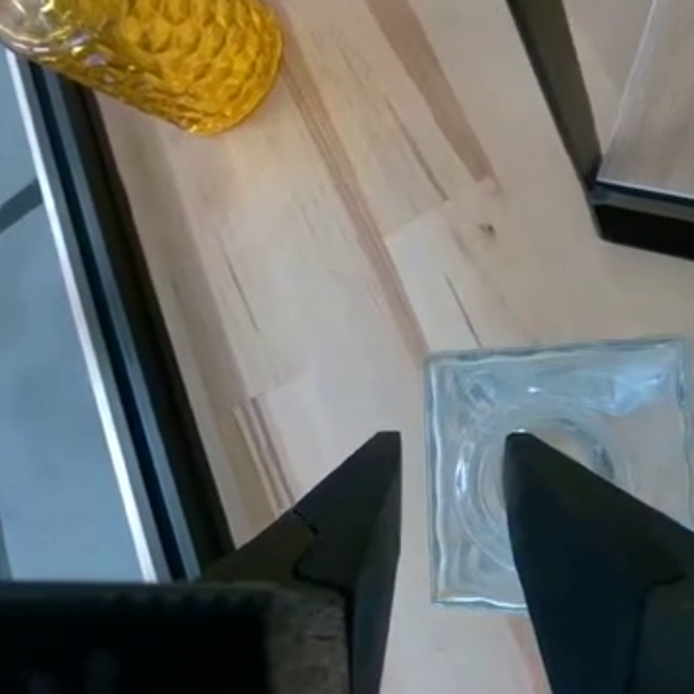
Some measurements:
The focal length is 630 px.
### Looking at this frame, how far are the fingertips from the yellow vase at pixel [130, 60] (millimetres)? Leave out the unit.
166

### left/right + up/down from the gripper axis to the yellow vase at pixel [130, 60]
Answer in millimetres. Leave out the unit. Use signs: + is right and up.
-96, 75

